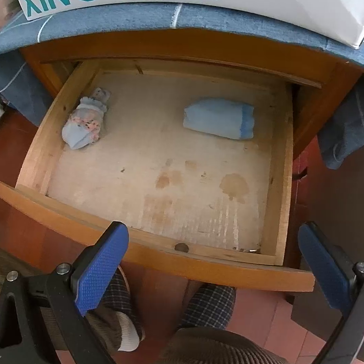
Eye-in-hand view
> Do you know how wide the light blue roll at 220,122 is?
5 centimetres
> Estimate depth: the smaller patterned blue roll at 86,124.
27 centimetres
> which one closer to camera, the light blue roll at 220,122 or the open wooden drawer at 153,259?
The open wooden drawer
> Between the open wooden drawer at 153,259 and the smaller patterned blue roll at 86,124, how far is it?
24 centimetres
